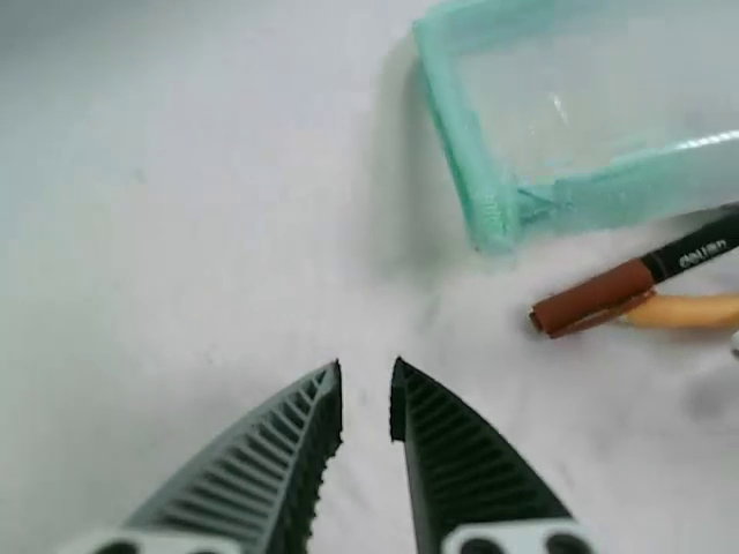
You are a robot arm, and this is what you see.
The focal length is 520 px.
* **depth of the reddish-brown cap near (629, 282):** 17.2 cm.
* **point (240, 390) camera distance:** 20.3 cm.
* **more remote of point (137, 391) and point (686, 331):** Point (137, 391).
